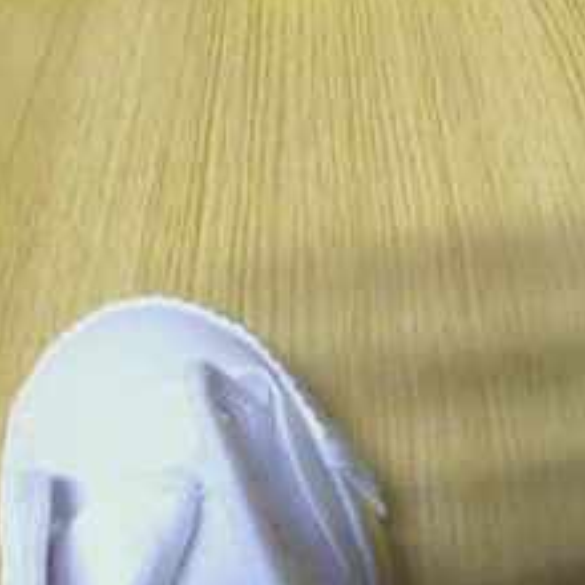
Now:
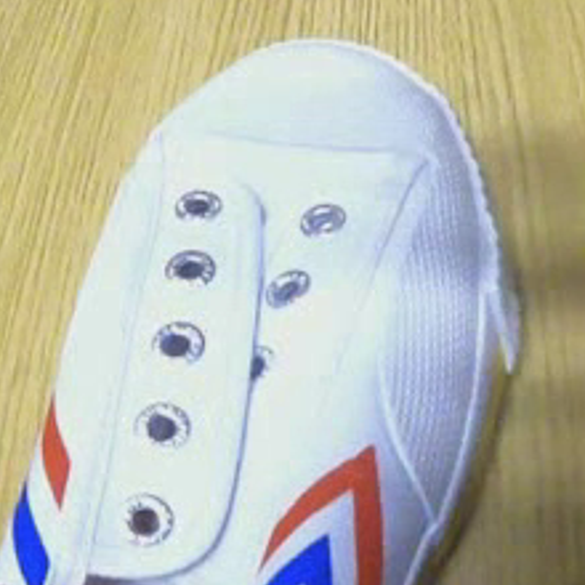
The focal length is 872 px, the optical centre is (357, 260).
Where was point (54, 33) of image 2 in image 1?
[403, 188]
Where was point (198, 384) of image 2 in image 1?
out of view
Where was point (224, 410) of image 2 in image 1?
out of view
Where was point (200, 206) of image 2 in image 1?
out of view
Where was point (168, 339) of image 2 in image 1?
out of view
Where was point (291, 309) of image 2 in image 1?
out of view
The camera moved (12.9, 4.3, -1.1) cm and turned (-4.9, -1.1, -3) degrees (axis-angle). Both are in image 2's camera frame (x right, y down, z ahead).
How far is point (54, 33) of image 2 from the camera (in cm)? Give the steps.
In image 1: (403, 188)
Lens distortion: too large to triangulate
Depth ≈ 28.7 cm
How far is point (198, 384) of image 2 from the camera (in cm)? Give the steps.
In image 1: out of view, so can't triangulate
Depth ≈ 15.5 cm
